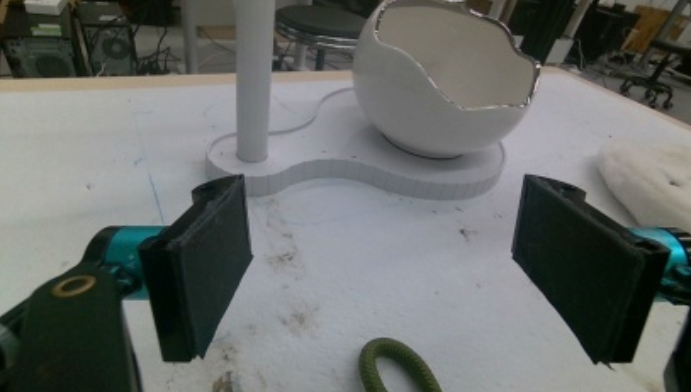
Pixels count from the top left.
### The spot at (668, 218) and the spot at (262, 26): which one is nearer to the camera?
the spot at (262, 26)

### How far is the spot at (452, 340) from me, looking through this camera?
around 7.0in

### Compare the depth of the spot at (377, 133) and the spot at (467, 287). Which is farther?
the spot at (377, 133)

### How far back from the lens is the spot at (671, 44)?
around 117.8in

### Please estimate how far the spot at (668, 218) lies from the spot at (377, 133).
around 9.0in

### What's the z-distance of the spot at (58, 141) from the camera?
around 9.7in

